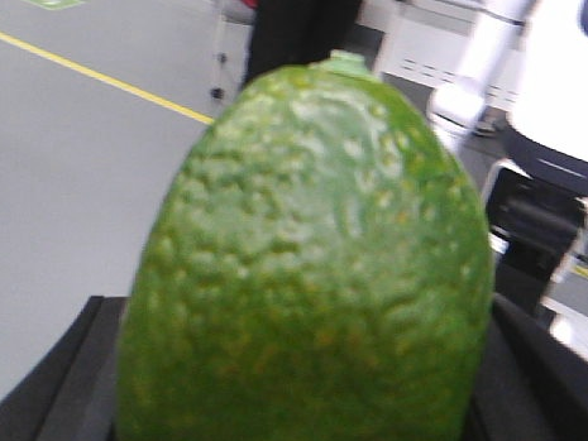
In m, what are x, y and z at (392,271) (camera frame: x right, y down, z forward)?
(0.013, 0.007, 0.084)

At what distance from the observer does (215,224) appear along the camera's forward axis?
8.7 cm

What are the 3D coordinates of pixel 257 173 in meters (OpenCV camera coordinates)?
(-0.005, -0.007, 0.088)

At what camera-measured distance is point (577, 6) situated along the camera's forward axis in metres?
1.004

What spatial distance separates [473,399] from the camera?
9.1 cm

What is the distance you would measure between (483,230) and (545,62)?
1077 mm

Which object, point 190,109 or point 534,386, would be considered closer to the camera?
point 534,386

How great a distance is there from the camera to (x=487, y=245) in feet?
0.328

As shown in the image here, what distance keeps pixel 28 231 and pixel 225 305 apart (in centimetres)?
214.6

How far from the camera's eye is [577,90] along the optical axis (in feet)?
3.392

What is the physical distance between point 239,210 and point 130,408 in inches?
1.19

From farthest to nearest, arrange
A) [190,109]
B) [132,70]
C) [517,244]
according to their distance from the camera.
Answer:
[132,70] > [190,109] > [517,244]

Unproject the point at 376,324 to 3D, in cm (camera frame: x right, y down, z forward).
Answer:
(1.1, 1.3, 8.2)

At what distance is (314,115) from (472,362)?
42 mm

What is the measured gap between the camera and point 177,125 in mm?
2832

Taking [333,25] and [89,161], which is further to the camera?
[89,161]

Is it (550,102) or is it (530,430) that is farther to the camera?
(550,102)

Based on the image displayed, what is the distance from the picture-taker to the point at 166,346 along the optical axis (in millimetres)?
85

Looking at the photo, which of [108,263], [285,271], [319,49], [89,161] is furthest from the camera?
[89,161]

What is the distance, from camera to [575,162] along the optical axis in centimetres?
107.8

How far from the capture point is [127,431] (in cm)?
8.7

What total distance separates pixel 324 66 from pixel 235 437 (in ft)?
0.192

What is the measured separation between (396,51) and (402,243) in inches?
111.40
